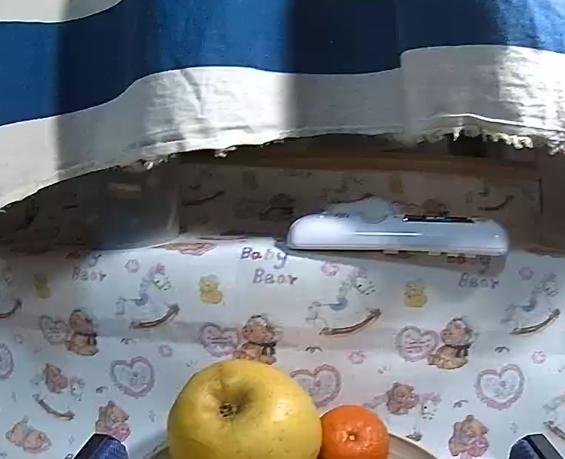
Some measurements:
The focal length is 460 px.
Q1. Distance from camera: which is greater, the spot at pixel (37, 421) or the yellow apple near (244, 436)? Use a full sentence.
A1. Of the pair the spot at pixel (37, 421) and the yellow apple near (244, 436), the one farther out is the spot at pixel (37, 421).

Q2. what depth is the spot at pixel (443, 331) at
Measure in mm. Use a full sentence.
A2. The z-distance from the camera to the spot at pixel (443, 331) is 283 millimeters.

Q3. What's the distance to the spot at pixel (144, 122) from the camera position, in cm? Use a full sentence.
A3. The spot at pixel (144, 122) lies at roughly 23.6 centimeters from the camera.

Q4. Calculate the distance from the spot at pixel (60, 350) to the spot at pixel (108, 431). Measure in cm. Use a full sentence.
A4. A straight line from the spot at pixel (60, 350) to the spot at pixel (108, 431) would be 7.1 centimeters long.

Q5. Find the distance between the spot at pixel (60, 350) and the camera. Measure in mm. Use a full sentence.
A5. From the viewpoint of this photo, the spot at pixel (60, 350) is 311 millimeters away.

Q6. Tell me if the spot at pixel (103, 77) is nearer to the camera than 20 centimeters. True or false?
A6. False.

